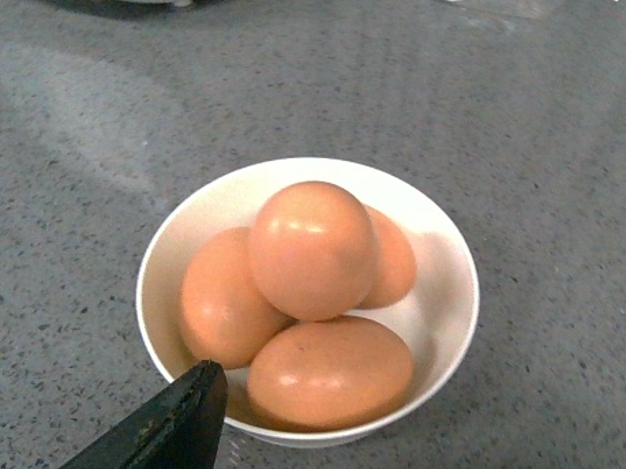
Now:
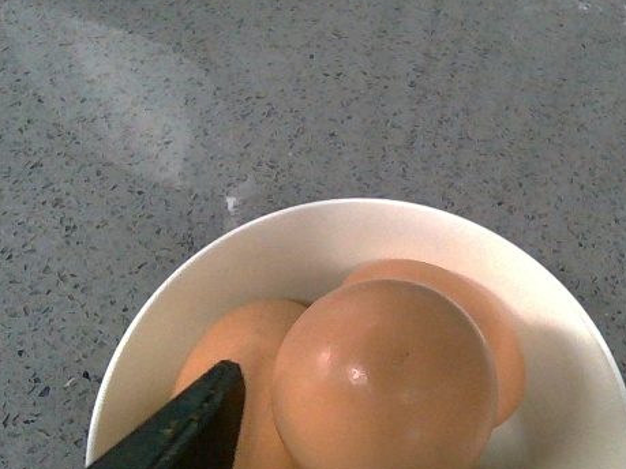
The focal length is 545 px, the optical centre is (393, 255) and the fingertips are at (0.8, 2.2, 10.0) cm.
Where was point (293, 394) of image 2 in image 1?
[259, 251]
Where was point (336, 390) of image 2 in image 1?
[283, 242]
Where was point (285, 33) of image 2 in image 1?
[236, 55]
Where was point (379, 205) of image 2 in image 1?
[312, 161]
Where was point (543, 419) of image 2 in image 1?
[430, 295]
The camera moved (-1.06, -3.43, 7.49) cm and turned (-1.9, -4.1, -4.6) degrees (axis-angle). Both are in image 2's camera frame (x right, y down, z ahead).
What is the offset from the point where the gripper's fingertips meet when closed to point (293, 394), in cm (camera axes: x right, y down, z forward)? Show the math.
Match in image 1: (259, 251)
Lens distortion: small
With the camera's turn undone = (259, 251) rotated by (1.9, 4.1, 4.6) degrees = (301, 224)
Shift in y = 224 - 394 = -170 px
Pixels from centre = 224 - 255 = -31 px
Depth = (focal length * move down - pixels from centre * move ahead) / shift = (545 * (-3.43) - (-31) * 7.49) / (-170) = (-1869.35 - (-232.19)) / (-170) = -1637.16 / (-170) = 9.6 cm
Right of the camera = (x - centre x) * depth / focal length = (293 - 393) * 9.6 / 545 = -1.8 cm
Down from the camera = (y - centre y) * depth / focal length = (394 - 255) * 9.6 / 545 = 2.4 cm
From the fingertips = (right, down, depth) - fingertips = (-1.8, 2.4, 9.6) - (0.8, 2.2, 10.0) = (-2.6, 0.2, -0.4) cm
Would closing now pinch that exact spot? maybe
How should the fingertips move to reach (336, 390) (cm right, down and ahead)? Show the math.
Match in image 1: (283, 242)
Lens distortion: small
With the camera's turn undone = (283, 242) rotated by (1.9, 4.1, 4.6) degrees = (325, 217)
Shift in y = 217 - 390 = -173 px
Pixels from centre = 217 - 255 = -38 px
Depth = (focal length * move down - pixels from centre * move ahead) / shift = (545 * (-3.43) - (-38) * 7.49) / (-173) = (-1869.35 - (-284.62)) / (-173) = -1584.73 / (-173) = 9.2 cm
Right of the camera = (x - centre x) * depth / focal length = (336 - 393) * 9.2 / 545 = -1.0 cm
Down from the camera = (y - centre y) * depth / focal length = (390 - 255) * 9.2 / 545 = 2.3 cm
From the fingertips = (right, down, depth) - fingertips = (-1.0, 2.3, 9.2) - (0.8, 2.2, 10.0) = (-1.8, 0.1, -0.8) cm
Would closing now pinch that exact spot? yes
